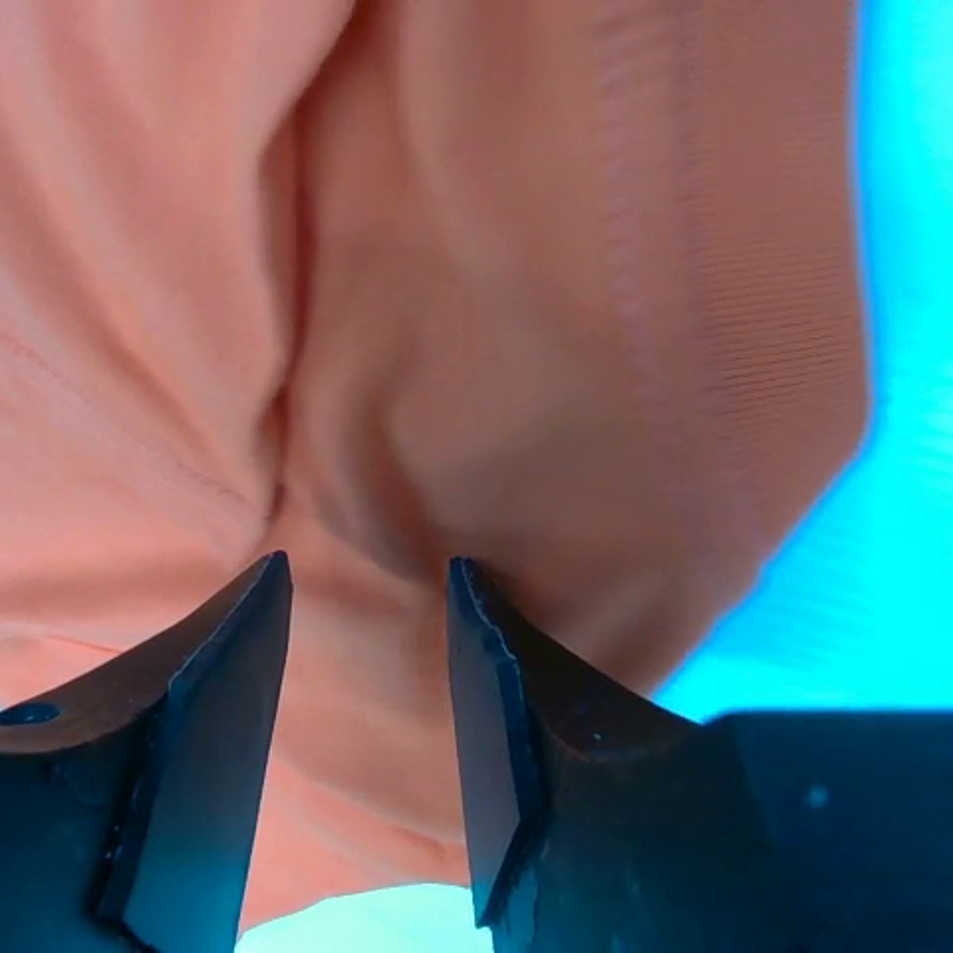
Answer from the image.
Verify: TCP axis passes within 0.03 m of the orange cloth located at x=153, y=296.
no
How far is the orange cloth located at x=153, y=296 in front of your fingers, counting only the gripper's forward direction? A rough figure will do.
about 5 cm
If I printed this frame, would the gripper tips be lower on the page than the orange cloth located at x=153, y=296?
yes
